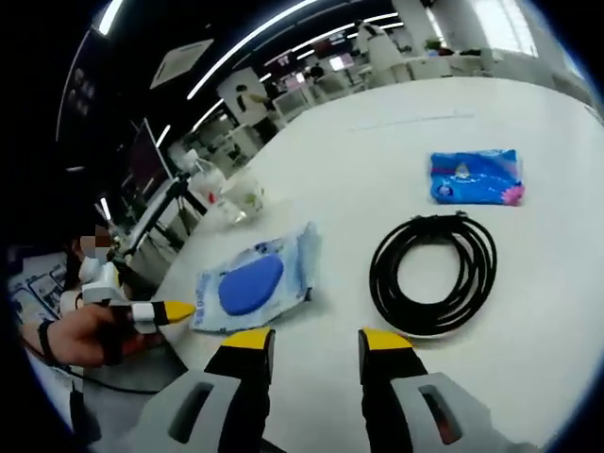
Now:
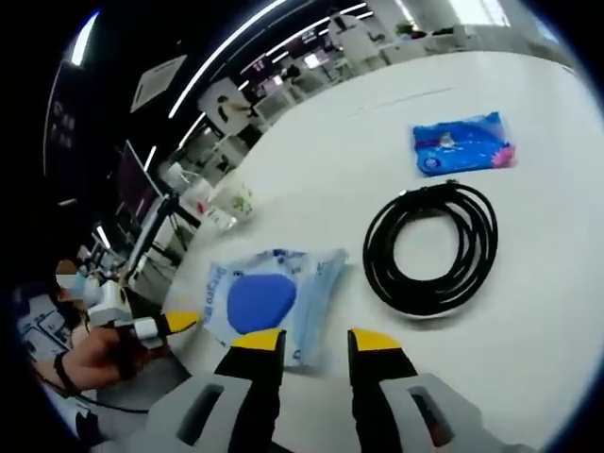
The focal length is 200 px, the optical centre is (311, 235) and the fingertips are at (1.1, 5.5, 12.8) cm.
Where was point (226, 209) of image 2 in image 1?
[238, 203]
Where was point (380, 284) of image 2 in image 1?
[382, 300]
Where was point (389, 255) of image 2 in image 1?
[393, 274]
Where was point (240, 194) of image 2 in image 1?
[253, 192]
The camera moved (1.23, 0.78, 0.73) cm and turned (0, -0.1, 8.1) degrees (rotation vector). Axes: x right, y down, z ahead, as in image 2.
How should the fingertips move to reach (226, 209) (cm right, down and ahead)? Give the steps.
Match in image 1: (238, 203)
Lens distortion: small
Without the rotation = (238, 203) rotated by (0, 0.1, -8.1) degrees = (235, 214)
Disparity in x = 235 - 226 = 9 px, too small to triangulate
Depth ~ 32.2 cm
Right of the camera ~ -14.6 cm
Down from the camera ~ -4.5 cm
Offset = (right, down, depth) - fingertips = (-14.6, -4.5, 32.2) - (1.1, 5.5, 12.8) = (-15.7, -10.0, 19.4) cm
Between the fingers? no
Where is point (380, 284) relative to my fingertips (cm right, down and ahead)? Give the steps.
Match in image 1: (382, 300)
Lens distortion: too large to triangulate
Depth ~ 14.3 cm
Right of the camera ~ 5.3 cm
Down from the camera ~ 3.8 cm
Offset = (right, down, depth) - fingertips = (5.3, 3.8, 14.3) - (1.1, 5.5, 12.8) = (4.2, -1.7, 1.5) cm
Between the fingers? no
